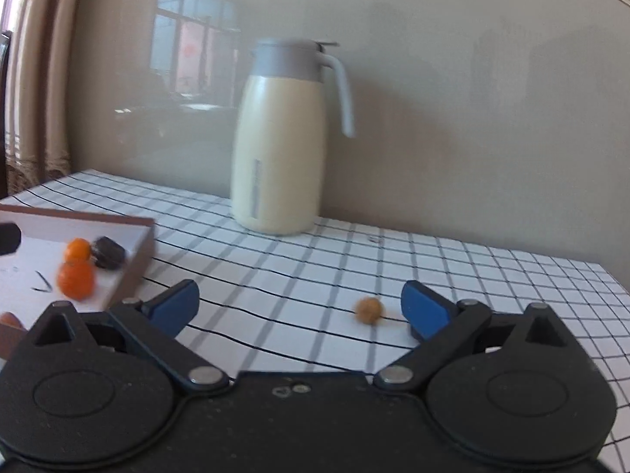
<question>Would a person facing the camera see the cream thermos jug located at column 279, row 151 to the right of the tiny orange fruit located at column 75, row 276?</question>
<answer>no</answer>
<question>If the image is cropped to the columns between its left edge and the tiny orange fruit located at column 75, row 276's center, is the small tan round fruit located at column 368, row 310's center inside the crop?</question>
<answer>no</answer>
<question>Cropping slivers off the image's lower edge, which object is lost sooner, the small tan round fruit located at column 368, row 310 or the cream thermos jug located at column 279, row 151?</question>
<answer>the small tan round fruit</answer>
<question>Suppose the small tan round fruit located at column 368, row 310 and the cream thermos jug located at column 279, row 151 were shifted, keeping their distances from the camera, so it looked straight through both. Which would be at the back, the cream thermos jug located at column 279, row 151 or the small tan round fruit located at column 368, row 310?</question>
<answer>the cream thermos jug</answer>
